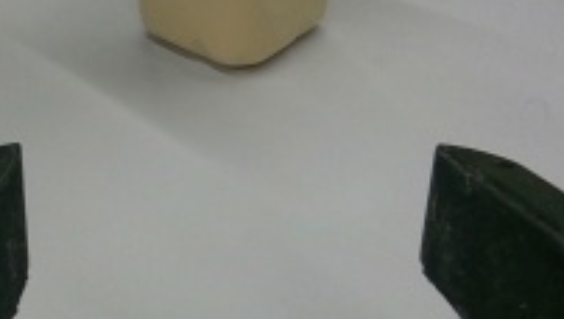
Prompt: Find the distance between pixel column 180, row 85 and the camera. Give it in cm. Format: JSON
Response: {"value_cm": 29.2}

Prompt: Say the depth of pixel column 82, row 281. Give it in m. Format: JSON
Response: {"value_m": 0.198}

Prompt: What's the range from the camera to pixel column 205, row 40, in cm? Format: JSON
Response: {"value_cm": 29.2}

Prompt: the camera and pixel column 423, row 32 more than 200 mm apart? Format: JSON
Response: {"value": true}

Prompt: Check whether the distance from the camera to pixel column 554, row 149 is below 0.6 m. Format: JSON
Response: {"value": true}

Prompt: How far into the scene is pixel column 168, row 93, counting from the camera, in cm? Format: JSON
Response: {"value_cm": 28.6}

